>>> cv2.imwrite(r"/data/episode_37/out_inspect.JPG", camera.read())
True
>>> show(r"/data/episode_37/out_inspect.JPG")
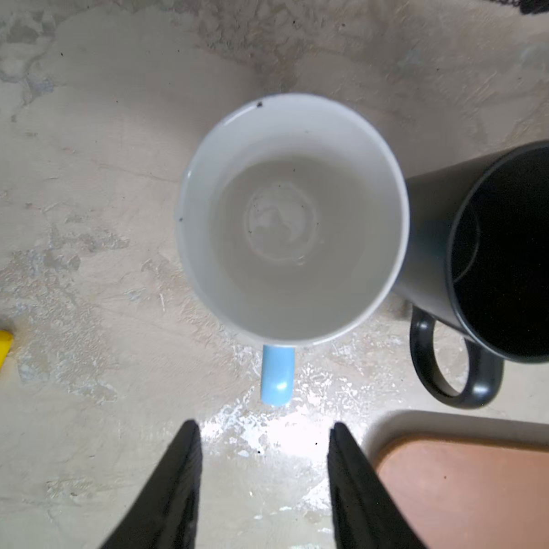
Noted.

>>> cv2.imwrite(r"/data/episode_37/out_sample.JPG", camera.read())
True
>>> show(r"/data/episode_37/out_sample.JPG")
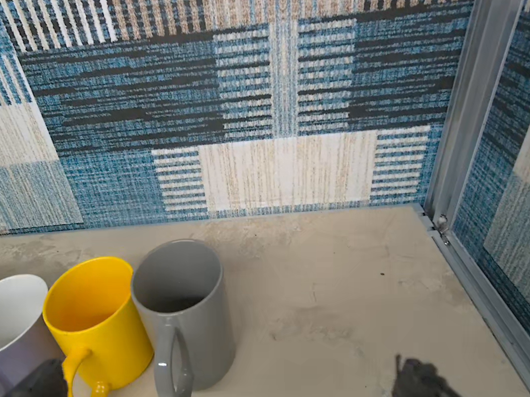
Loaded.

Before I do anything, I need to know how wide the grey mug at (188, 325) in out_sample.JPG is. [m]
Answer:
0.069 meters or so.
